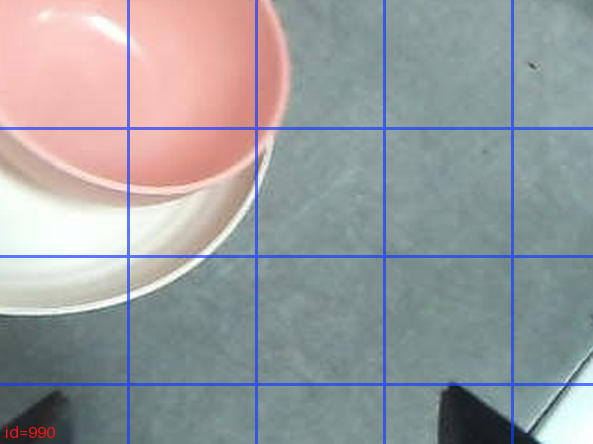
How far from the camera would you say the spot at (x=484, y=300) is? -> The camera is 16.6 inches from the spot at (x=484, y=300).
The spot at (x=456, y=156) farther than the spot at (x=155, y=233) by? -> Something like 5.4 inches.
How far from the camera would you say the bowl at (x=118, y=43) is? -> Depth: 13.9 inches.
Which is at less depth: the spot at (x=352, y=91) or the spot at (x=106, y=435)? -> The spot at (x=106, y=435) is nearer.
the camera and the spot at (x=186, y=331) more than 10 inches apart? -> Yes
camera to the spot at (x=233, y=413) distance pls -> 13.7 inches or so.
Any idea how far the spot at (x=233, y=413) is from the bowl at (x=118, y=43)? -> Just about 6.4 inches.
